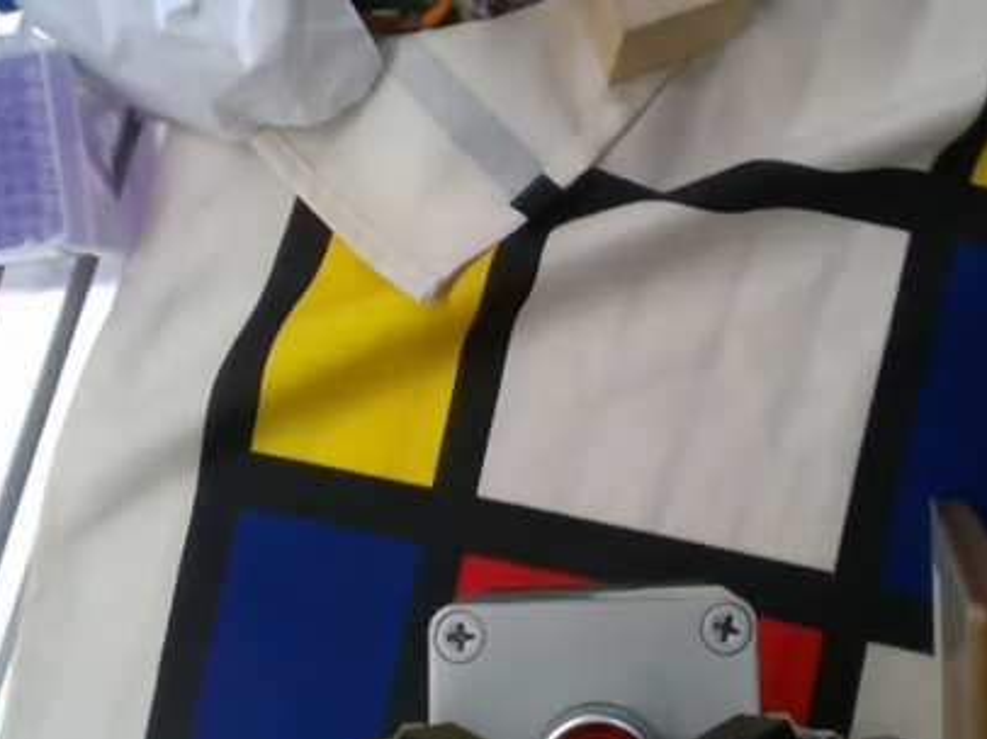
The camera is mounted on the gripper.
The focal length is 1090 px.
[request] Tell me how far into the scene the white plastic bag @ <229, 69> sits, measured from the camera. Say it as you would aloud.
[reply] Four hundred forty-eight millimetres.
